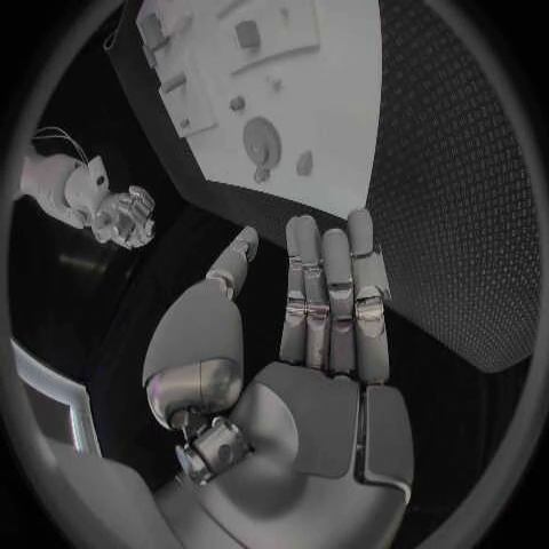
<question>Please give distance of pixel <180, 170> from pixel <204, 249>. I need it in cm. Number only.</question>
<answer>51.6</answer>
<question>Report the depth difference of pixel <165, 140> with respect to pixel <247, 173>. I need it in cm. Number only.</question>
<answer>7.8</answer>
<question>whats closer to the camera pixel <308, 184> or pixel <180, 170></question>
<answer>pixel <308, 184></answer>
<question>Need to know the nearer one: pixel <204, 249> or pixel <310, 104>.</question>
<answer>pixel <310, 104></answer>
<question>Report the depth value at pixel <271, 151>. I need it in cm. Number only.</question>
<answer>17.9</answer>
